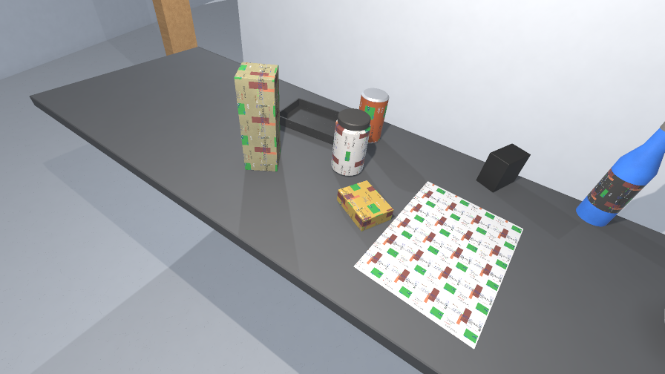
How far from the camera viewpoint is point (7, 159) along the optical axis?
6.544ft

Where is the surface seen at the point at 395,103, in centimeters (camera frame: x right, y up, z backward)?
(21.8, 28.6, -110.6)

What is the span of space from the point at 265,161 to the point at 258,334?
961mm

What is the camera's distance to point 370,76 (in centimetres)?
110.5

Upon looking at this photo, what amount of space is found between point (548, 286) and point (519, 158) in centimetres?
27.0

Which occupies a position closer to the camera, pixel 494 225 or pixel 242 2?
pixel 494 225

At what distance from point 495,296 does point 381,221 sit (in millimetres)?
224

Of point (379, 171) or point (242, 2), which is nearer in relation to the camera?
point (379, 171)

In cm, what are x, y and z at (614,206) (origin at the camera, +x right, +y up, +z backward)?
(55.1, -3.8, -63.1)

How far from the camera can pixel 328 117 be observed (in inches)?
35.03

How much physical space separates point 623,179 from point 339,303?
1.881 feet

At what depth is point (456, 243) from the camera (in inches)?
23.62

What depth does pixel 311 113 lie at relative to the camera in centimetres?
89.9

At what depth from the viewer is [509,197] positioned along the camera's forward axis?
71.3cm

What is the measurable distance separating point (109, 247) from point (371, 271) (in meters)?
1.585

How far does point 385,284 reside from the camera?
1.716 feet

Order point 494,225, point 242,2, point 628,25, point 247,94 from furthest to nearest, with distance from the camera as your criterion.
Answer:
1. point 242,2
2. point 628,25
3. point 494,225
4. point 247,94

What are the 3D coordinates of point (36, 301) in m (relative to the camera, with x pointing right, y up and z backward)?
(-1.257, -0.487, -1.370)

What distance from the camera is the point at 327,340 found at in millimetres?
1357

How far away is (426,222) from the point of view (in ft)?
2.079

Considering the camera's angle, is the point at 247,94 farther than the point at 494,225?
No

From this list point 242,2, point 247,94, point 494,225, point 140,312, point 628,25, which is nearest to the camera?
point 247,94

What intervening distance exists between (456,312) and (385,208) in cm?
21.1
